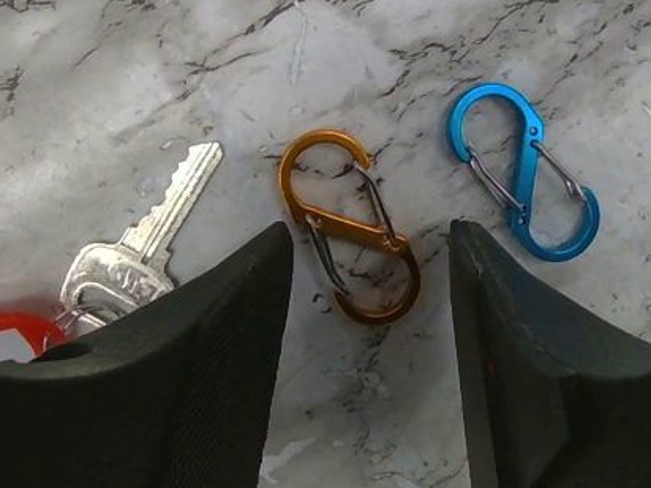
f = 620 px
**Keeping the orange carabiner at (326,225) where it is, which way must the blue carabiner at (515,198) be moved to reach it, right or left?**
left

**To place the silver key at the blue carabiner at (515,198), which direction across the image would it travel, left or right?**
right

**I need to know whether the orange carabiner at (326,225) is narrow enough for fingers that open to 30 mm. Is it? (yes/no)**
yes

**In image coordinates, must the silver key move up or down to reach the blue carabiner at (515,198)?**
up

